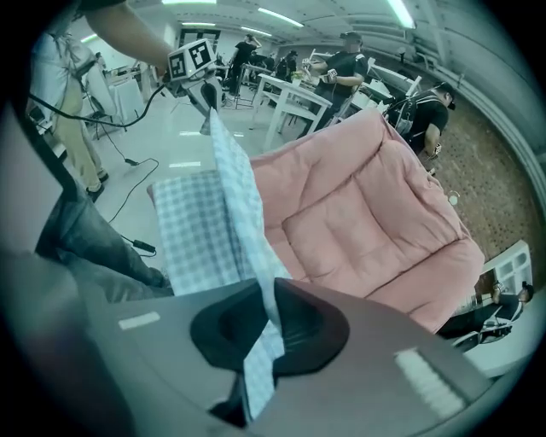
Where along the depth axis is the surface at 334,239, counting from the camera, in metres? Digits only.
0.405

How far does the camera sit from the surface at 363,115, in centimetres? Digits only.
29.6

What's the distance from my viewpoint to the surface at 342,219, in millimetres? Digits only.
387

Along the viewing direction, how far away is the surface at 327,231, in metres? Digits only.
0.411

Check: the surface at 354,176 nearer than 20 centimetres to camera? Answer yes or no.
No.

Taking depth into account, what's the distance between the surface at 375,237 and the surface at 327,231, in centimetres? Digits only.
15.6

